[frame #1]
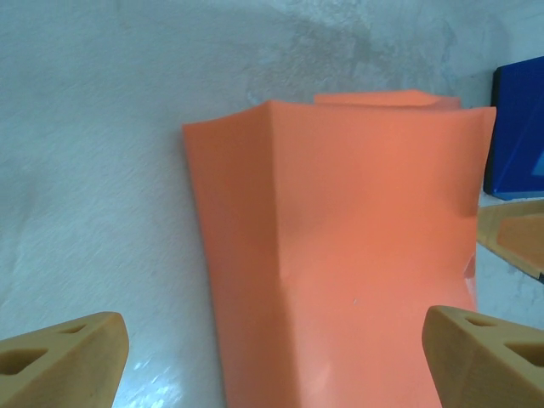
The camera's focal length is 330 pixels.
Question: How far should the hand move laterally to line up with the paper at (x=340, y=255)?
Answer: 2.7cm to the right

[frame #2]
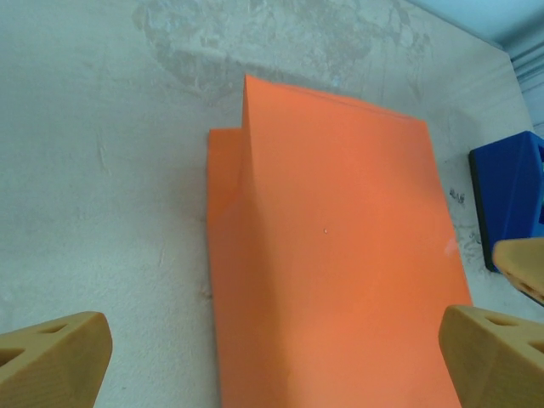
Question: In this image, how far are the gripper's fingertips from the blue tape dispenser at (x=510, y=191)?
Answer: Approximately 38.4cm

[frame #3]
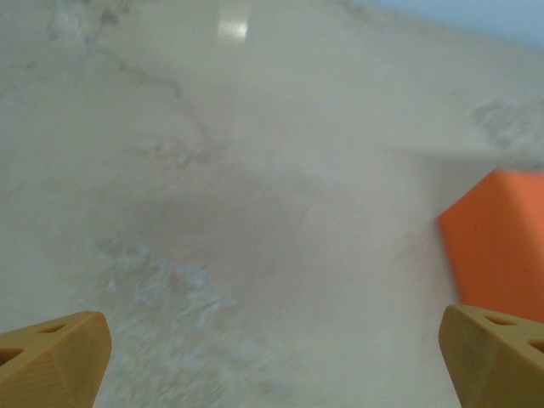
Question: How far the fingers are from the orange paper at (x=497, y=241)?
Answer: Approximately 17.8cm

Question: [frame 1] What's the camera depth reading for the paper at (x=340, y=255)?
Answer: Approximately 12.9cm

